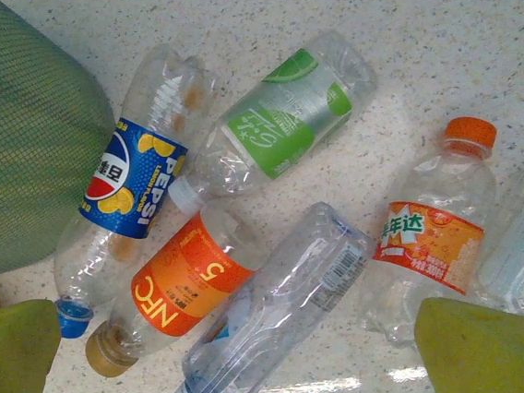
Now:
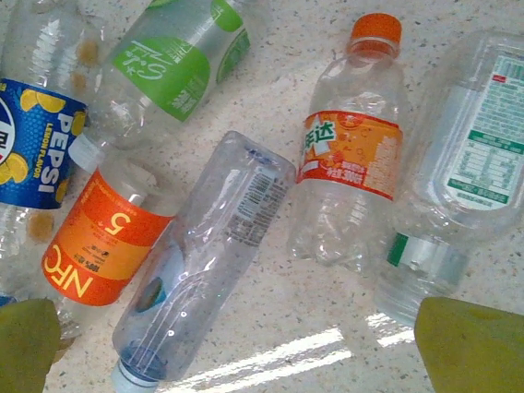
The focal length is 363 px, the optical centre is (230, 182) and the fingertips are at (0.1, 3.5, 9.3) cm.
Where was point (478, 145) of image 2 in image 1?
out of view
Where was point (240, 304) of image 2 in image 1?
[296, 354]
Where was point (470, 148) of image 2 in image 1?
out of view
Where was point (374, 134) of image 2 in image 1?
[460, 235]
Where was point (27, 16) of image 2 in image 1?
[156, 69]
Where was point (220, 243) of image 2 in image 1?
[299, 305]
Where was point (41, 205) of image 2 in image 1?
[136, 235]
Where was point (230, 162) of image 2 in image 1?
[319, 233]
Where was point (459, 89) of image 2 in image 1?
out of view
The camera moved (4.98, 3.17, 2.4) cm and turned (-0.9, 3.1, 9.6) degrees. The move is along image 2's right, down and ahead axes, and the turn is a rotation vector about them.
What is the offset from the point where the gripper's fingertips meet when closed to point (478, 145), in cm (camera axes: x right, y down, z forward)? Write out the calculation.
In image 1: out of view, so can't triangulate
Estimated depth: about 18.1 cm
Right of the camera: about 12.6 cm
Down from the camera: about -1.9 cm
Offset = (right, down, depth) - fingertips = (12.6, -1.9, 18.1) - (0.1, 3.5, 9.3) = (12.5, -5.4, 8.8) cm
Between the fingers? no
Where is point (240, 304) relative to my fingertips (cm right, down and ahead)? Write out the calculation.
In image 1: (296, 354)
Lens distortion: small
With the camera's turn undone = (296, 354) rotated by (0.9, -3.1, -9.6) degrees = (302, 334)
Parallax in x = 302 - 240 = 62 px
Pixels from centre = 302 - 230 = 72 px
Depth = (focal length * move right - pixels from centre * move ahead) / parallax = (363 * 4.98 - 72 * 2.4) / 62 = (1807.74 - 172.8) / 62 = 1634.94 / 62 = 26.4 cm
Right of the camera = (x - centre x) * depth / focal length = (240 - 230) * 26.4 / 363 = 0.7 cm
Down from the camera = (y - centre y) * depth / focal length = (304 - 182) * 26.4 / 363 = 8.9 cm
Offset = (right, down, depth) - fingertips = (0.7, 8.9, 26.4) - (0.1, 3.5, 9.3) = (0.6, 5.4, 17.1) cm
Between the fingers? no
